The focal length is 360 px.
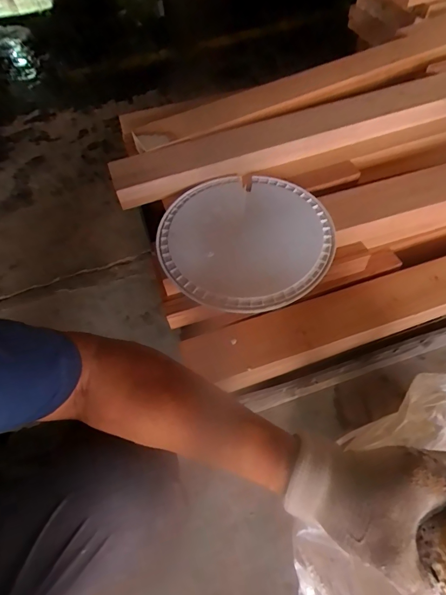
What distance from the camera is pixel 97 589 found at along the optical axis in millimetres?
588

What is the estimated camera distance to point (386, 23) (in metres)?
1.381

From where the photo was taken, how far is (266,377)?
0.643 m

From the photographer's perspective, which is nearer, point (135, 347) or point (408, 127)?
point (135, 347)

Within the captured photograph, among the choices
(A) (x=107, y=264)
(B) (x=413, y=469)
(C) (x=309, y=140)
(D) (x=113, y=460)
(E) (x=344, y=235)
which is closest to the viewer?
(B) (x=413, y=469)

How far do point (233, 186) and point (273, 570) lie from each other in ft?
2.242

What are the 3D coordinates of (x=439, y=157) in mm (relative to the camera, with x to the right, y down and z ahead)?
(454, -293, 755)

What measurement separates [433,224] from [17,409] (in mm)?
739

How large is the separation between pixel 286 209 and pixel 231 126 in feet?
0.790

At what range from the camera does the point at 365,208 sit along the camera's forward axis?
2.097 ft

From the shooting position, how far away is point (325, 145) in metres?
0.724

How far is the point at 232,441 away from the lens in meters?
0.311

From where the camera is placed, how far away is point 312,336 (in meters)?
0.615

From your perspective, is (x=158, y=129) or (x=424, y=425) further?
(x=158, y=129)

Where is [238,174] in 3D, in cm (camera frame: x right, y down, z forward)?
(3.0, -24.1, 70.4)

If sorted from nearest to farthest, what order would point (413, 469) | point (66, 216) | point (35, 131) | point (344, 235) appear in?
point (413, 469) → point (344, 235) → point (66, 216) → point (35, 131)

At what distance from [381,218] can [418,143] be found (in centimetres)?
24.6

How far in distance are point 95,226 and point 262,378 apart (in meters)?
0.773

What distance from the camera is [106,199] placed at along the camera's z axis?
1233 millimetres

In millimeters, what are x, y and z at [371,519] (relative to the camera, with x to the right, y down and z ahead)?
(112, 166, 270)

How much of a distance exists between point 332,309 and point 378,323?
7.8 centimetres

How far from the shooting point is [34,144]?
1458mm

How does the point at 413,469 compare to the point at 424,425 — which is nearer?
the point at 413,469
